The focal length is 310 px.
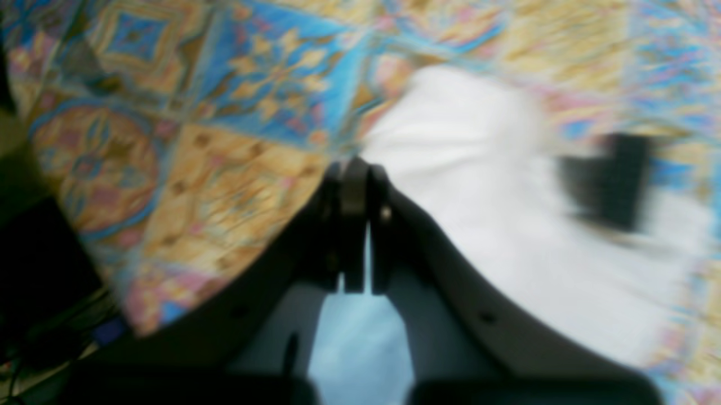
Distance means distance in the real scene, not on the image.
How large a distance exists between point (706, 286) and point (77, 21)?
42.3cm

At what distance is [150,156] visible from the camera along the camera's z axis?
0.589 ft

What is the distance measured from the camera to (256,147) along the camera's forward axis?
0.184 metres

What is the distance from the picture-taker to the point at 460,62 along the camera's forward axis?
0.192 m

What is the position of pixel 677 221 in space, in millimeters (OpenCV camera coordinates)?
(204, 12, 196)

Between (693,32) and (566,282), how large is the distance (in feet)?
0.631

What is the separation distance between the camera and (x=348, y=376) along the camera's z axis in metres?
0.182

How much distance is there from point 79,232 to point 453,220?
8.65 inches

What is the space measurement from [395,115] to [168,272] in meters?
0.163

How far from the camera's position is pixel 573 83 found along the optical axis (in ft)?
0.642

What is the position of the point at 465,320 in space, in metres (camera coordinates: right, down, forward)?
(0.019, 0.021, 0.056)

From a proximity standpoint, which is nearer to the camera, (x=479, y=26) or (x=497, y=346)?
(x=497, y=346)

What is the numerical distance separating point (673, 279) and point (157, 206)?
32.1 centimetres

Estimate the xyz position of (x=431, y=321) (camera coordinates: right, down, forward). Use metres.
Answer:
(0.016, 0.026, 0.069)

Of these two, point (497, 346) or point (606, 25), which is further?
point (606, 25)

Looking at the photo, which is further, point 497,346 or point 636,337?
point 636,337

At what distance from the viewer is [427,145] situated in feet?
0.631

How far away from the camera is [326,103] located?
0.188m

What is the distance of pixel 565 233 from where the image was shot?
191 millimetres

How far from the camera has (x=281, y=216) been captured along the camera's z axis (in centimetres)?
18.3

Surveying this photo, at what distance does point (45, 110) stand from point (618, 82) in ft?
1.153
